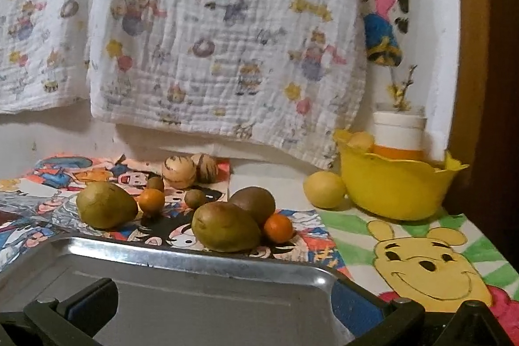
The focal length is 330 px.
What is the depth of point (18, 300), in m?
0.235
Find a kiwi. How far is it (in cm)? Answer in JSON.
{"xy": [253, 203], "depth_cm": 37.2}
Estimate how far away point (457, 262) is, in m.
0.328
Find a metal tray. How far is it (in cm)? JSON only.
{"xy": [206, 309], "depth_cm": 25.5}
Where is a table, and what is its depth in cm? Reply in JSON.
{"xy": [278, 180], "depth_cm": 58.0}
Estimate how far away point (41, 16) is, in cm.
49.5
